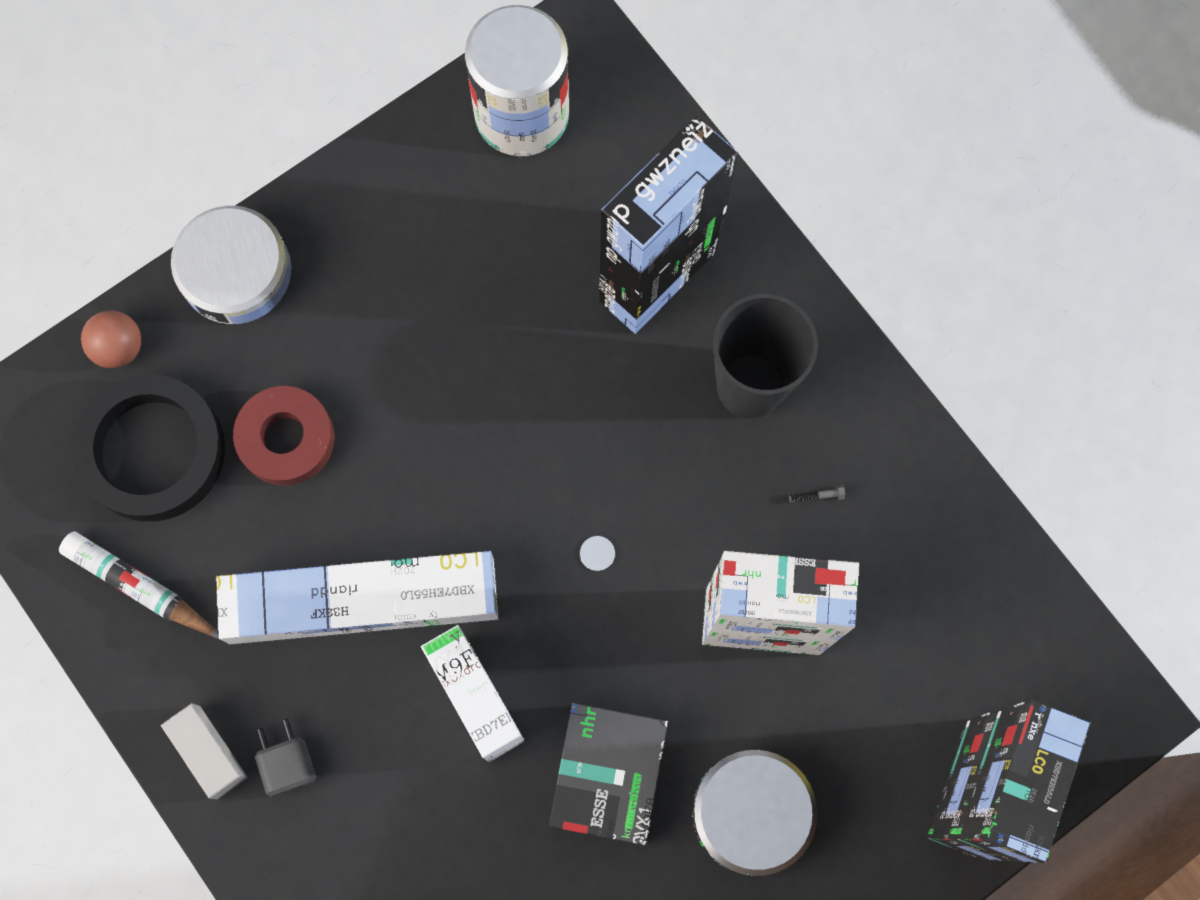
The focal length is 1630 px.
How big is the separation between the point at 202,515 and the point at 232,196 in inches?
43.54

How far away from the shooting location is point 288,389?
3.967 ft

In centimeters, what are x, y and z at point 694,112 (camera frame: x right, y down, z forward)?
(7.4, -26.5, 128.3)

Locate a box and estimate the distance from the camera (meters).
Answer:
[472, 694], 1.105 meters

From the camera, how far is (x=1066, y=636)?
3.904 feet

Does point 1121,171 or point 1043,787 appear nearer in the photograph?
point 1043,787

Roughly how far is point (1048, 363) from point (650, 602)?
3.774ft

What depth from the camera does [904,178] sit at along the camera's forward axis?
223.2 cm

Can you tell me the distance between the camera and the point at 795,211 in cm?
222.0

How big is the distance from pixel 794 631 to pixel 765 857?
0.550ft

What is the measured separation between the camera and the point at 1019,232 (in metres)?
2.215

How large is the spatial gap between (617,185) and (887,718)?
453 millimetres

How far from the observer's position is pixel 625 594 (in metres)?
1.195

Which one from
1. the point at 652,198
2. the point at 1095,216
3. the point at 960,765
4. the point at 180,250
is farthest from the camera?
the point at 1095,216

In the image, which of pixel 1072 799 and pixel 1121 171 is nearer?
pixel 1072 799

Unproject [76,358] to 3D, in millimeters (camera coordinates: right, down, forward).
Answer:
(-396, -69, 1233)

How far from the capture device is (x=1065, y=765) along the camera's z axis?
0.994 m

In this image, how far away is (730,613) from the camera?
1.024 metres
